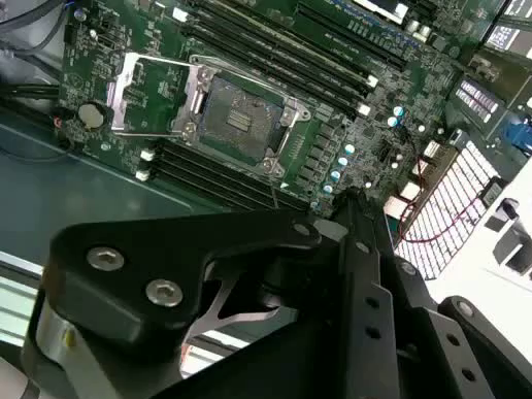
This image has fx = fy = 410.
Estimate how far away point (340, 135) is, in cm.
34.3
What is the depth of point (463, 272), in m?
0.228
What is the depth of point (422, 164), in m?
0.337
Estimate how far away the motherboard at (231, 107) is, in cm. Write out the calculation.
Physical size ≈ 31.7 cm
Edge pixels: (61, 107), (443, 107)
Size in pixels = 443 - 61 = 382 px
Distance = focal length · physical size / size in pixels = 410 · 31.7 / 382 = 34.0 cm
